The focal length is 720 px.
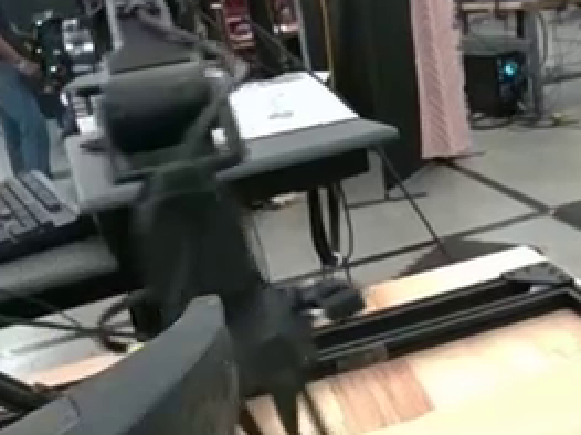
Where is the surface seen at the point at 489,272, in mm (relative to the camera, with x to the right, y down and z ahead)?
(240, 66, 842)

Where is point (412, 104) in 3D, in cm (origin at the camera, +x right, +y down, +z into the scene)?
(64.8, -59.4, 373.3)

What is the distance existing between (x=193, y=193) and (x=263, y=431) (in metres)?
0.20

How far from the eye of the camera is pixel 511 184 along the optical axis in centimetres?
372.2

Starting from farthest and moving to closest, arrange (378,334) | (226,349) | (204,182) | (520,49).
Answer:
(520,49) → (378,334) → (204,182) → (226,349)

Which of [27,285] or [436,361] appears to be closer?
[436,361]

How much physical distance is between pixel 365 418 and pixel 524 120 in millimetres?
4582

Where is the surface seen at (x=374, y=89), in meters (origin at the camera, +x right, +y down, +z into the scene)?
(0.434, -0.651, 3.615)

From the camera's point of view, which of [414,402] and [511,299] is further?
[511,299]

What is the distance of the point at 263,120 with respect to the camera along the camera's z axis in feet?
3.90

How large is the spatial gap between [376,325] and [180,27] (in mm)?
368

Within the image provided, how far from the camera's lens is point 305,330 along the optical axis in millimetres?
444

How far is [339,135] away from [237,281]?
68.1 cm

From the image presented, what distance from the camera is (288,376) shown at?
1.573 feet

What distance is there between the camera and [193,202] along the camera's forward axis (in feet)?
1.31

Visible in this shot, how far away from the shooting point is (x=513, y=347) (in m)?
0.69

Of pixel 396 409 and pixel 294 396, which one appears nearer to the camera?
pixel 294 396

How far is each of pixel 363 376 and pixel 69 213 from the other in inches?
22.92

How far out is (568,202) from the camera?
3324mm

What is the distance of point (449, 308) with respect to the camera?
2.530 ft

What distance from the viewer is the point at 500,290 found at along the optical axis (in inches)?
30.69

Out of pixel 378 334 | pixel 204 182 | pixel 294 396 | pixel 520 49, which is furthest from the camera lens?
pixel 520 49

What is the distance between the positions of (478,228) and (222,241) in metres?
2.98
